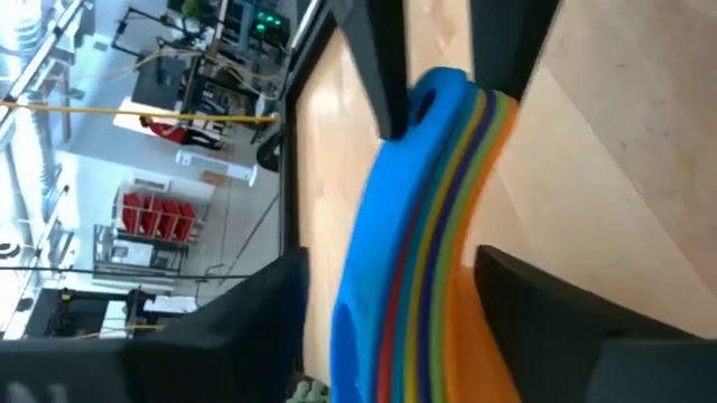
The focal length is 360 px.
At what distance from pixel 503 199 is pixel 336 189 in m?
0.20

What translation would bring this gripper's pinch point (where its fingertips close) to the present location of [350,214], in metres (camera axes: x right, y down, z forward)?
(-0.020, -0.011, 0.217)

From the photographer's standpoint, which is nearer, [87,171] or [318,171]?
[318,171]

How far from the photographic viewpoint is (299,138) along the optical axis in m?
0.51

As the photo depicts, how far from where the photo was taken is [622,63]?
148 mm

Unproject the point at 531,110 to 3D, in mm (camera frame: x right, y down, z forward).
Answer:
(86, -48, 182)

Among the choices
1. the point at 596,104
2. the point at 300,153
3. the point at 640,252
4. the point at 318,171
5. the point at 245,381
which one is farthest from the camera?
the point at 300,153

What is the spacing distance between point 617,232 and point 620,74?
0.07 metres

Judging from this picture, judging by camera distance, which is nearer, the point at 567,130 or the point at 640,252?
the point at 640,252

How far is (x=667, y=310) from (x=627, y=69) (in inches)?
3.69

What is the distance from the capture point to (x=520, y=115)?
0.19m

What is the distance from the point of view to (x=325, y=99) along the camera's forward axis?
0.45 meters

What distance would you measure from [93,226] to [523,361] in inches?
189.84

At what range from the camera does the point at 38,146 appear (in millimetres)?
3693

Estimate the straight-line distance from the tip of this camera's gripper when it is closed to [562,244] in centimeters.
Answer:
8.8

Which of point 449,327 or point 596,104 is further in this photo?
point 596,104

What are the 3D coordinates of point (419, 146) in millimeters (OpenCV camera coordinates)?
(16, -16, 98)

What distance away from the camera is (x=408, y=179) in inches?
3.80

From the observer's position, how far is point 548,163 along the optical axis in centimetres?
16.7

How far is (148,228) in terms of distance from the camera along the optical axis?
13.533ft

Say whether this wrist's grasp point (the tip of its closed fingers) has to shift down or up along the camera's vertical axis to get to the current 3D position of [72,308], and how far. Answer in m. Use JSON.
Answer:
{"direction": "down", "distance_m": 0.654}

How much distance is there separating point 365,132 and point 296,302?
0.862ft

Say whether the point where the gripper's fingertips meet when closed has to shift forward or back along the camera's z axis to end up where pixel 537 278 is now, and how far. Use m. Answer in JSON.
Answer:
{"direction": "back", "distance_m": 0.027}

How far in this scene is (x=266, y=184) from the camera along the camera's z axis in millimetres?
3971

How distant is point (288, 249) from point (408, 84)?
1.115 ft

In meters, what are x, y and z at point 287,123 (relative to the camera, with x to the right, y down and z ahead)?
(-0.110, -0.121, 0.540)

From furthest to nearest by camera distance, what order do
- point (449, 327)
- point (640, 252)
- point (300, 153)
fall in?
1. point (300, 153)
2. point (640, 252)
3. point (449, 327)
